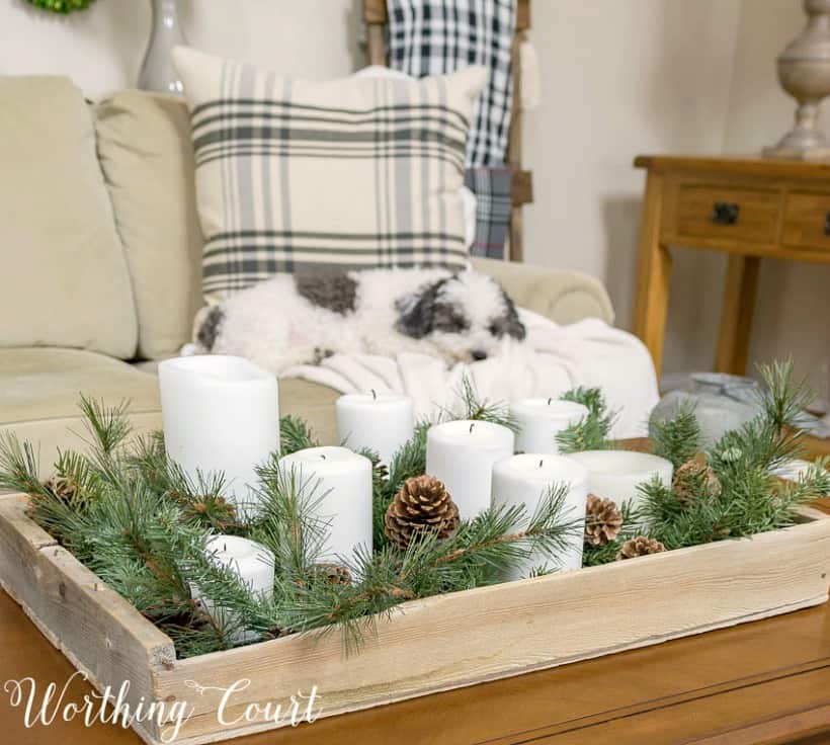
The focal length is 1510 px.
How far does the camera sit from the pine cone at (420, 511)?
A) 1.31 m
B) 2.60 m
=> A
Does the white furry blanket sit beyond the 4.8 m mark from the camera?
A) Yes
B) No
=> B
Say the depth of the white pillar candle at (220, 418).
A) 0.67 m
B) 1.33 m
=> B
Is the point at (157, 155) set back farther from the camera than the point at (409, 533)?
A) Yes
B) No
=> A
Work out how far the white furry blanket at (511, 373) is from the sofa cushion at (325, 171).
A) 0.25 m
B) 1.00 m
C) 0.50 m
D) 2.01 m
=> C
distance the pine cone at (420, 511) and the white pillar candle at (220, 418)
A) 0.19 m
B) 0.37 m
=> A
